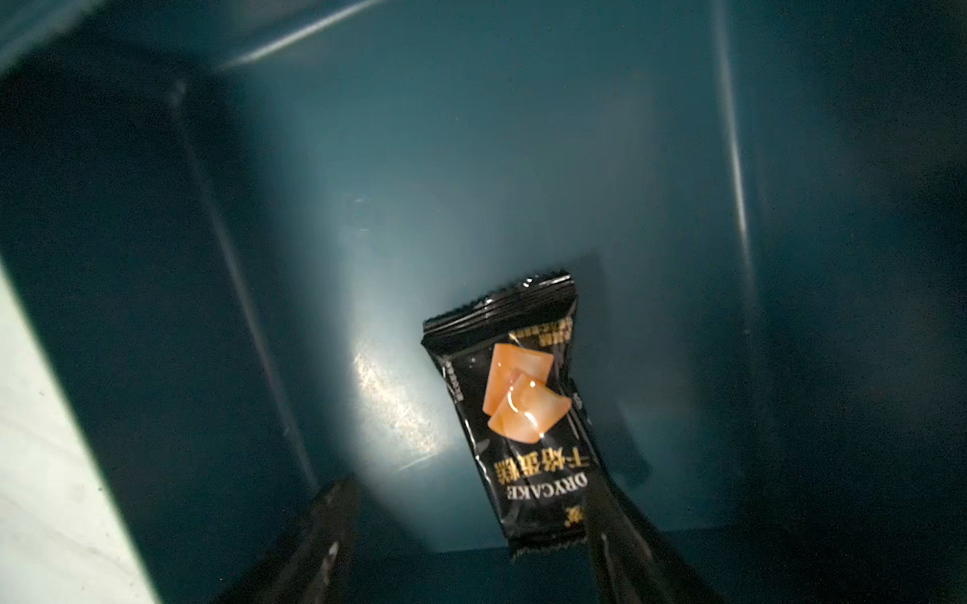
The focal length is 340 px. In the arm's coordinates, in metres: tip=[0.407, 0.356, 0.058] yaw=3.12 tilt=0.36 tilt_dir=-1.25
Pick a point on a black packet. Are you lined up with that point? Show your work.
Black packet: pixel (522, 413)
Where the gripper would land: (484, 452)
Gap right in the picture ≈ 0.013 m
Gap up in the picture ≈ 0.014 m
Picture right, in the arm's axes = (cos(yaw), sin(yaw)) = (cos(3.12), sin(3.12)) = (-1.000, 0.022)
Picture up, in the arm's axes = (-sin(yaw), cos(yaw)) = (-0.022, -1.000)
Move = gap right × picture right + gap up × picture up = 0.013 × (-1.000, 0.022) + 0.014 × (-0.022, -1.000) = (-0.013, -0.014) m
Target = tip + move = (0.407, 0.356) + (-0.013, -0.014) = (0.394, 0.342) m
Length of the move = √((-0.013)² + (-0.014)²) = 0.019 m
Lined up (within 0.02 m)? 0.019 < 0.02, so yes
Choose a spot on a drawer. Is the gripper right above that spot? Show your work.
Drawer: pixel (409, 157)
Where the gripper would land: (484, 452)
Gap right in the picture ≈ -0.029 m
Gap up in the picture ≈ 0.094 m
Picture right, in the arm's axes = (cos(yaw), sin(yaw)) = (cos(3.12), sin(3.12)) = (-1.000, 0.022)
Picture up, in the arm's axes = (-sin(yaw), cos(yaw)) = (-0.022, -1.000)
Move = gap right × picture right + gap up × picture up = -0.029 × (-1.000, 0.022) + 0.094 × (-0.022, -1.000) = (0.027, -0.095) m
Target = tip + move = (0.407, 0.356) + (0.027, -0.095) = (0.434, 0.261) m
Length of the move = √(0.027² + (-0.095)²) = 0.099 m
Lined up (within 0.02 m)? 0.099 ≥ 0.02, so no
